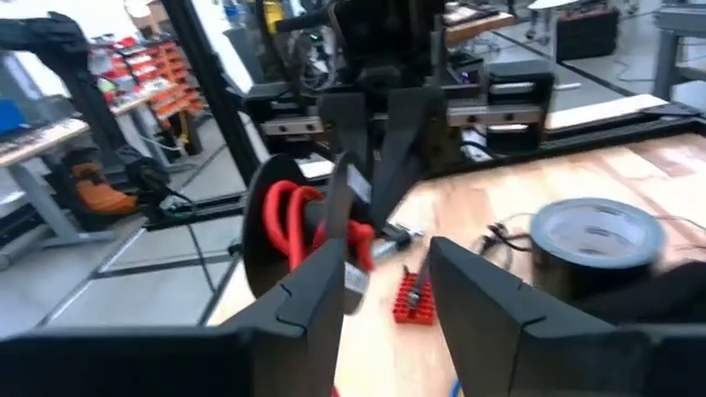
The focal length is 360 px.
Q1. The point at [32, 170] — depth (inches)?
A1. 101.9 in

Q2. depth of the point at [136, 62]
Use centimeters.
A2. 386.1 cm

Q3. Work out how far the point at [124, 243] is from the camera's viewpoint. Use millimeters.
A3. 2569 mm

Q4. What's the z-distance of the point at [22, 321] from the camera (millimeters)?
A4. 2014 mm

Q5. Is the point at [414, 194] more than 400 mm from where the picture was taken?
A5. yes

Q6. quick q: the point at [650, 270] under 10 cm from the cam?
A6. no

